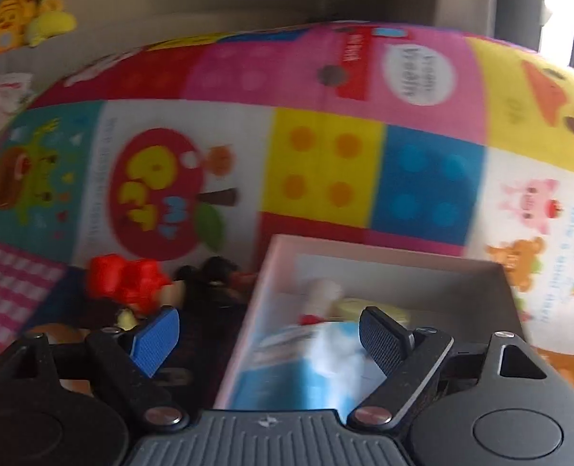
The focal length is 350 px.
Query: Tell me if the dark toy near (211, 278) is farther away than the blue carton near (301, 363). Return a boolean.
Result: true
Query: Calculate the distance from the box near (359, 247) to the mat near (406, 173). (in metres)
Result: 0.083
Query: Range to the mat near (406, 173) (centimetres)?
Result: 29.8
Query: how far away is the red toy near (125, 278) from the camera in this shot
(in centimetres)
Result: 27.5
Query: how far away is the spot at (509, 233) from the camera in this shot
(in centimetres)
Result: 29.2
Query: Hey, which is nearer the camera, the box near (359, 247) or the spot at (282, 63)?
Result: box near (359, 247)
